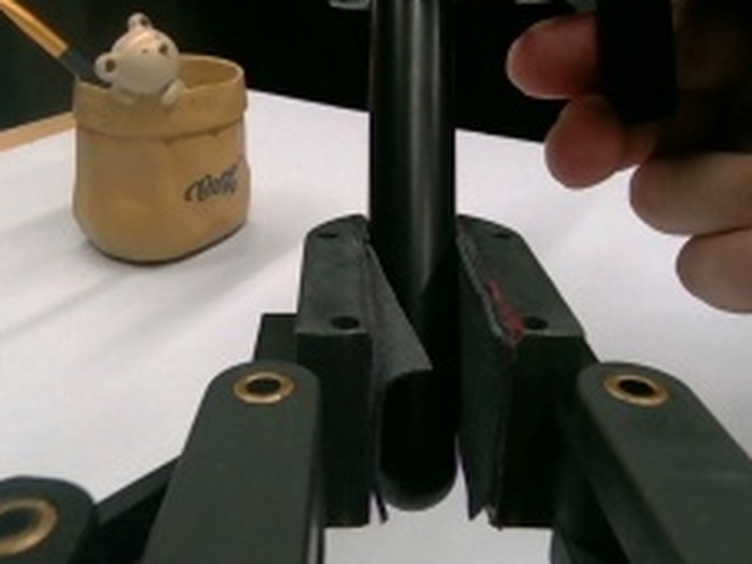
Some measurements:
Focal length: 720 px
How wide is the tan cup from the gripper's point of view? 7.2 cm
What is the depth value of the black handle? 8.8 cm
